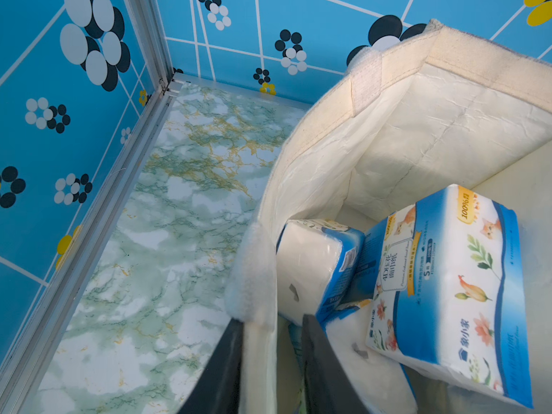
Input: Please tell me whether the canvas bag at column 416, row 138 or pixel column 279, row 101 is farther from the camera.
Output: pixel column 279, row 101
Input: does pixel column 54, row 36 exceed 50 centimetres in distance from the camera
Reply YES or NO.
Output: NO
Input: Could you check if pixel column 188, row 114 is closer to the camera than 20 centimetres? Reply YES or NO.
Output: NO
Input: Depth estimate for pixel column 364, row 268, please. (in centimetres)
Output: ~28.1 centimetres
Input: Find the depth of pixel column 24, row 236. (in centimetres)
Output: ~30.3 centimetres
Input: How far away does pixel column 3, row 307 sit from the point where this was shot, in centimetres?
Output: ~29.6 centimetres
